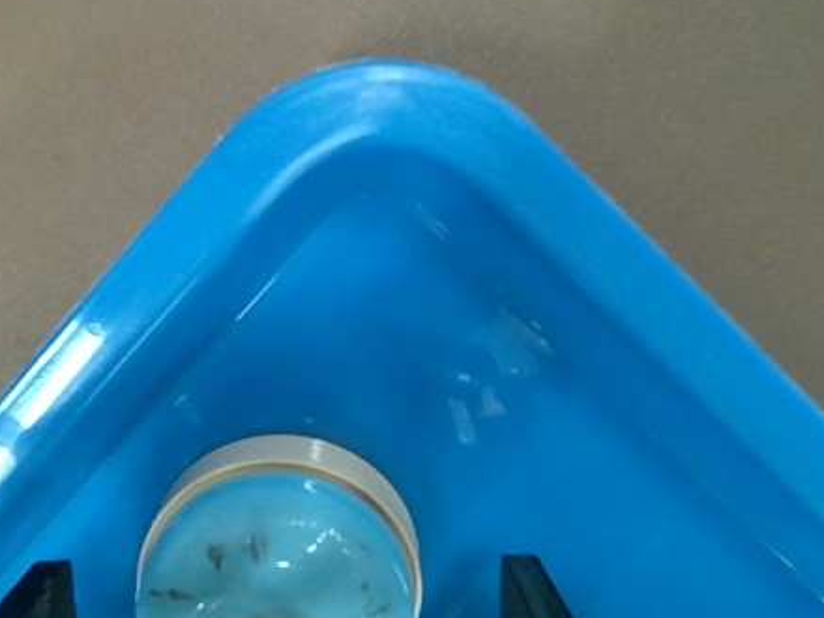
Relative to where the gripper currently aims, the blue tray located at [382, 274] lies 2 cm right and 7 cm up.
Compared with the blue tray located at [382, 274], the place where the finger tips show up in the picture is lower.
